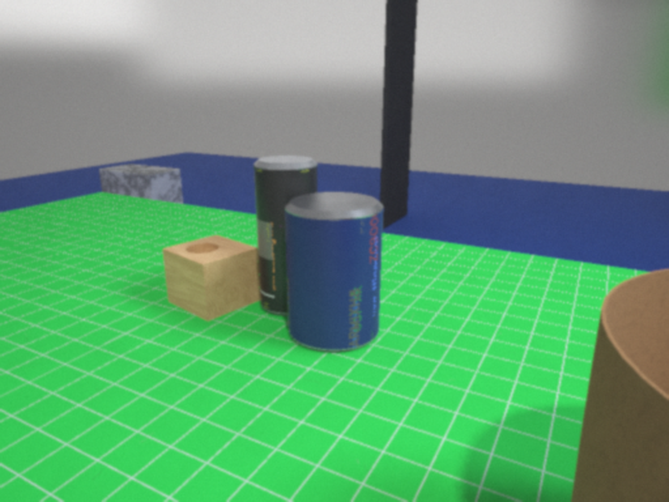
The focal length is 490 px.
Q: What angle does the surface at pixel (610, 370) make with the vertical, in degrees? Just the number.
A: 1
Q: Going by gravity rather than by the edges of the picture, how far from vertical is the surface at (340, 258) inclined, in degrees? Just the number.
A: 0
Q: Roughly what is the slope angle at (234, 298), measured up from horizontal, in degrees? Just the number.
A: 90
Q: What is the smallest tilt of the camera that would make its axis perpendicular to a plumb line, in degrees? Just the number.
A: 18
